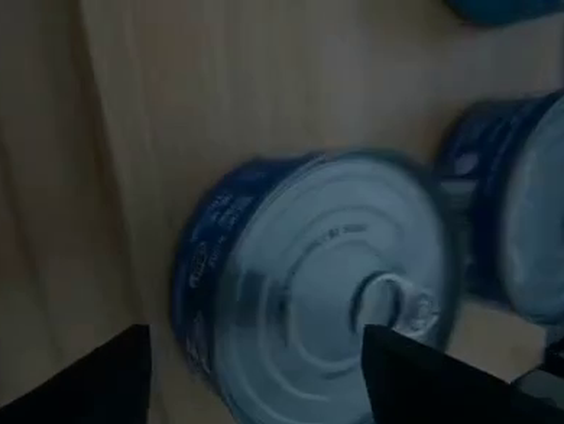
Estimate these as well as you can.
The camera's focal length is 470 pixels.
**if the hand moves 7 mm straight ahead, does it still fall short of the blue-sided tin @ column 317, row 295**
Yes

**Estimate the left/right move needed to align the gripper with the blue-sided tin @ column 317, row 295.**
17 mm right

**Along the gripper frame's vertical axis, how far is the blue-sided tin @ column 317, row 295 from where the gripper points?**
4 mm up

